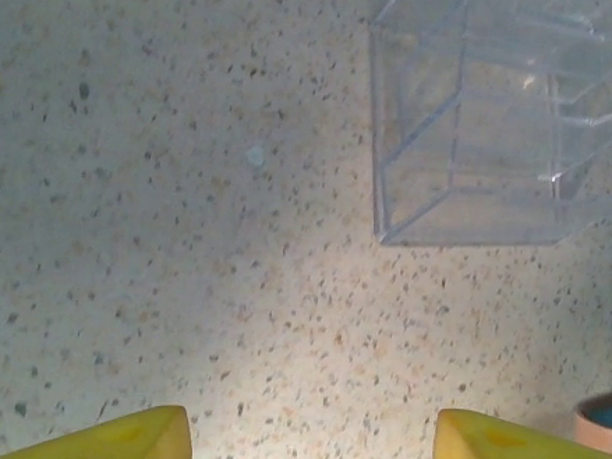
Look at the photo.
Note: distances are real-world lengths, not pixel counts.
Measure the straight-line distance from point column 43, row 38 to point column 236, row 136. roughly 0.071 m
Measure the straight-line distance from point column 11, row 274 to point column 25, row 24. roughly 0.081 m
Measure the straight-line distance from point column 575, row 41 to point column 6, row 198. roughly 0.268 m
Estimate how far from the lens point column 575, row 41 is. Its depth is about 0.276 m.
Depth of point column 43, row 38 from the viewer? Roughly 0.178 m.
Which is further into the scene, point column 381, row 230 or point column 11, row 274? Point column 381, row 230 is further.
